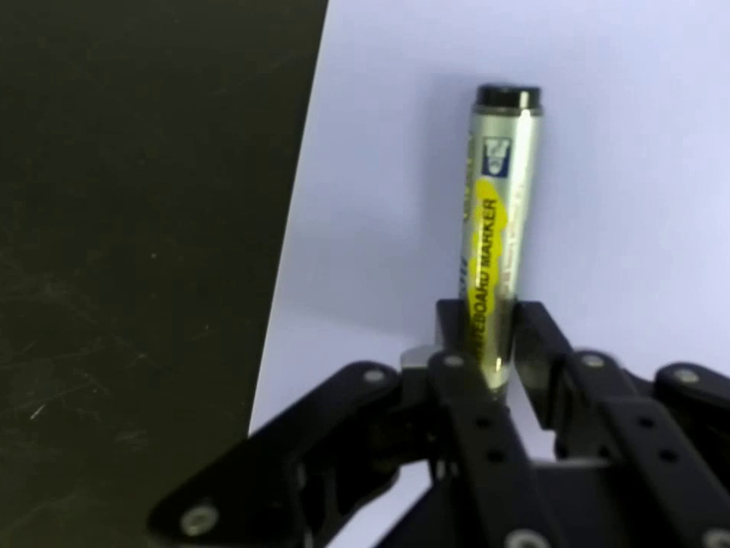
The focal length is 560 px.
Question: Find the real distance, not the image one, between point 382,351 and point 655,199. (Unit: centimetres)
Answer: Around 10.0 centimetres.

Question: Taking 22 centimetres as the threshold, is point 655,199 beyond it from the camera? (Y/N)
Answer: N

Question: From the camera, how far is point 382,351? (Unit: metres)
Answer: Somewhere near 0.192 metres.

